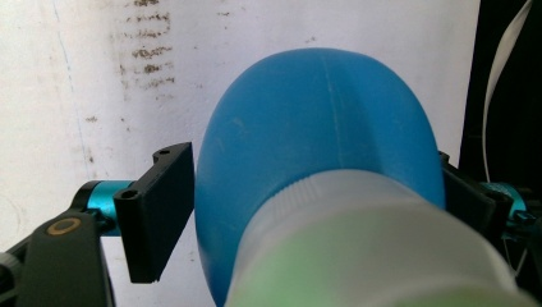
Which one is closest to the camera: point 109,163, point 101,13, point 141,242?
point 141,242

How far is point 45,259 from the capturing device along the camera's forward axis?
6.5cm

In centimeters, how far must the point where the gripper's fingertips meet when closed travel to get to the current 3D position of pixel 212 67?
12.5

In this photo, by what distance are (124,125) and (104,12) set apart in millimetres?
80

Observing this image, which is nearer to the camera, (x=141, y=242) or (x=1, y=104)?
(x=141, y=242)

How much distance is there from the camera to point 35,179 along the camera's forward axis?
21.7 centimetres

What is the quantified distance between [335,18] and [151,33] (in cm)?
13.2

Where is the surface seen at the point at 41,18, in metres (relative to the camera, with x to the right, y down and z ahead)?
(-0.160, -0.094, 0.192)

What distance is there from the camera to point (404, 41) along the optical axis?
20.2 cm

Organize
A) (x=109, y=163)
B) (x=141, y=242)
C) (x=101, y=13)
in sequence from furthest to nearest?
(x=109, y=163)
(x=101, y=13)
(x=141, y=242)

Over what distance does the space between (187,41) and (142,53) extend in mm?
33

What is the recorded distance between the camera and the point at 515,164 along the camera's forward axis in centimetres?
23.7

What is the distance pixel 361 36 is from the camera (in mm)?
201

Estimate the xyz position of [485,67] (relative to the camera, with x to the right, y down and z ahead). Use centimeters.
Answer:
(17.3, -7.0, 22.3)

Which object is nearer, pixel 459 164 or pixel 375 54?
pixel 375 54

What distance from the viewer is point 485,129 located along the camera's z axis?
22.9 cm

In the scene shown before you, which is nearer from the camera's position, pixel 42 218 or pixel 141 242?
pixel 141 242

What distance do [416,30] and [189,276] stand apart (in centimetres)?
26.6

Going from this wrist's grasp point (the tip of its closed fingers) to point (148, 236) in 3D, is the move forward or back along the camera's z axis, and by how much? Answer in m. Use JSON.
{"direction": "back", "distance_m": 0.026}

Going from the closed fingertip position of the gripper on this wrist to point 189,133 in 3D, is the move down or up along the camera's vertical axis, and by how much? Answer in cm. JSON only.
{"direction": "up", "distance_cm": 2.3}

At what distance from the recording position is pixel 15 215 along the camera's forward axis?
0.223m

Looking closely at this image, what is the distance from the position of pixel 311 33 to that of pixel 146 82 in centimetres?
12.5

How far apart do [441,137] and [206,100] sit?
0.186 metres

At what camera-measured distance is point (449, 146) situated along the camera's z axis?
22.0 cm

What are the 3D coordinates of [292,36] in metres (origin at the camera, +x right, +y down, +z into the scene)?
(0.015, -0.084, 0.199)

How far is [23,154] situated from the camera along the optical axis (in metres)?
0.212

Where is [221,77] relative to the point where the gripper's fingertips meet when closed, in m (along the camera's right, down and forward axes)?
(-0.046, -0.064, 0.090)
